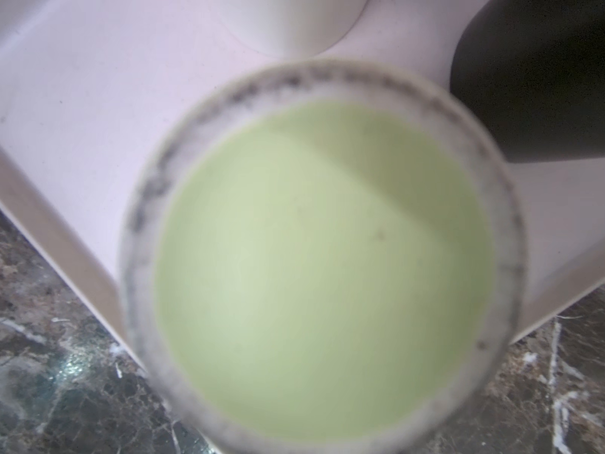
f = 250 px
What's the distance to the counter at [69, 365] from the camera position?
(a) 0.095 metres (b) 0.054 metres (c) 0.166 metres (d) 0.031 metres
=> c
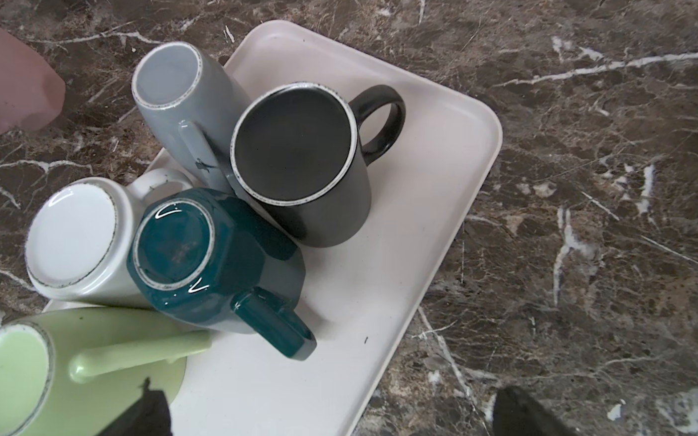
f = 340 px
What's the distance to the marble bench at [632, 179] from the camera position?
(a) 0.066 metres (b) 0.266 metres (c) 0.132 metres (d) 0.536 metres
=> b
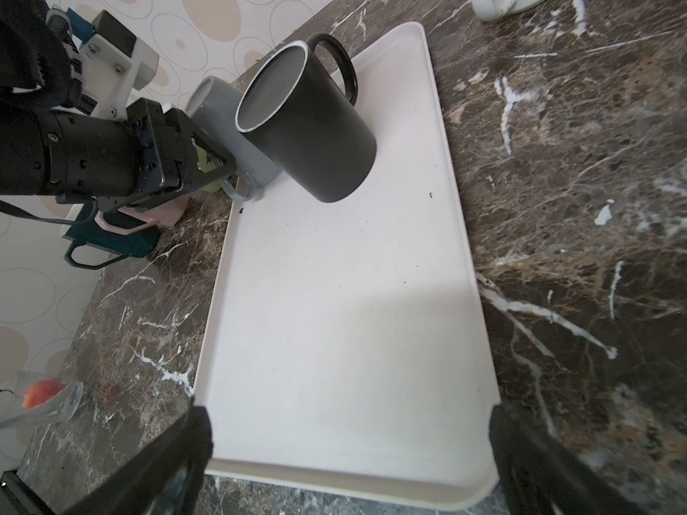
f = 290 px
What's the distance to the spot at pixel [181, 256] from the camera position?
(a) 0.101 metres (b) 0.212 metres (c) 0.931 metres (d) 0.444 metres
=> d
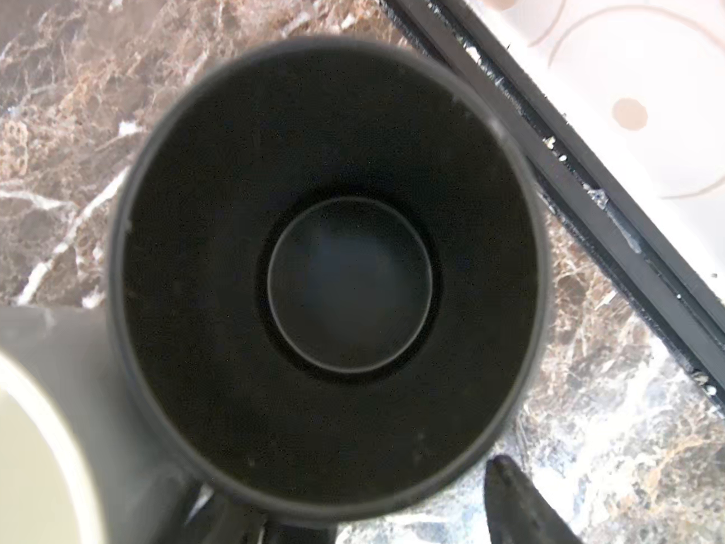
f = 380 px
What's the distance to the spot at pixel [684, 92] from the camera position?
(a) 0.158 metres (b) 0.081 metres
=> a
